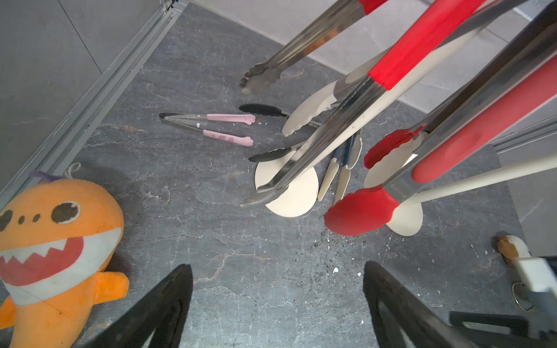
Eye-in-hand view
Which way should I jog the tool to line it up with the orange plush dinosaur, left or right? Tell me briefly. Left, that's it.
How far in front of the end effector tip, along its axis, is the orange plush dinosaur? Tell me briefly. Still 3.9 inches.
